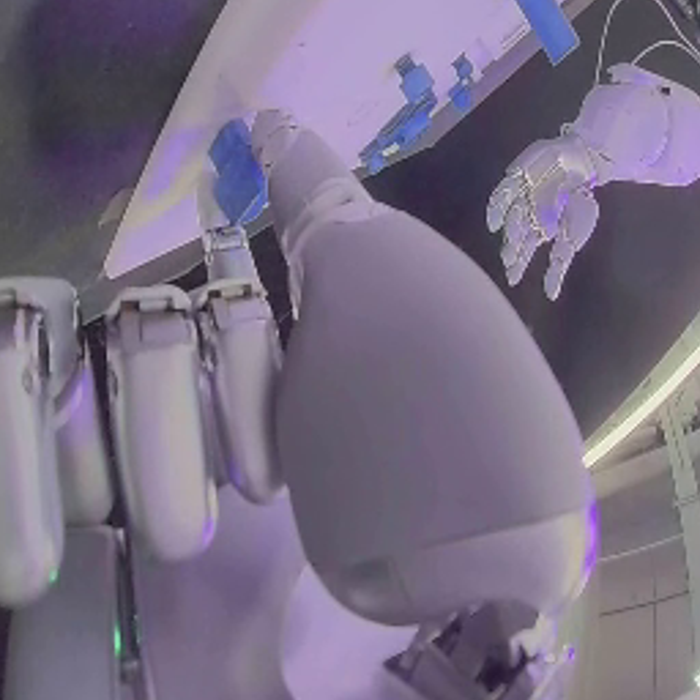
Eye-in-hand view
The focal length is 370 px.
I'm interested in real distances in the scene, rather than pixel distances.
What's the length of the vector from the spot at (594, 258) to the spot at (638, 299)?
262mm

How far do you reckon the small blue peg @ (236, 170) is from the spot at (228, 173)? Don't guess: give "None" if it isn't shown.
4mm

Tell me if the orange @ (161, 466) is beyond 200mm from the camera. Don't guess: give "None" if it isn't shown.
None

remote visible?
no

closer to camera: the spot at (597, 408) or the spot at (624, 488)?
the spot at (597, 408)

